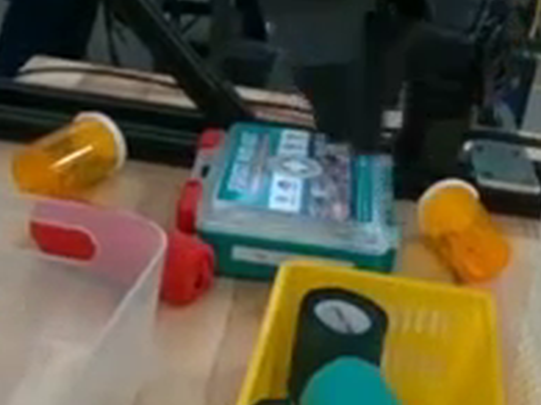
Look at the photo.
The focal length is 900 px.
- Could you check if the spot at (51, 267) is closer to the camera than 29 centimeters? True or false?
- false
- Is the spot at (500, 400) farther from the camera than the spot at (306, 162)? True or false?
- false
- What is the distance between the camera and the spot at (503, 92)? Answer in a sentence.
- The spot at (503, 92) sits about 74.2 centimeters away.
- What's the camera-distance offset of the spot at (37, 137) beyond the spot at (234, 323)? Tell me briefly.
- Approximately 19.0 centimeters.
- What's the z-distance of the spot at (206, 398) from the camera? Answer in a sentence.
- It's 46.3 centimeters away.
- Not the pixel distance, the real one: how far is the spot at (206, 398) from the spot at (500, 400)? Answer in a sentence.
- They're about 15.1 centimeters apart.
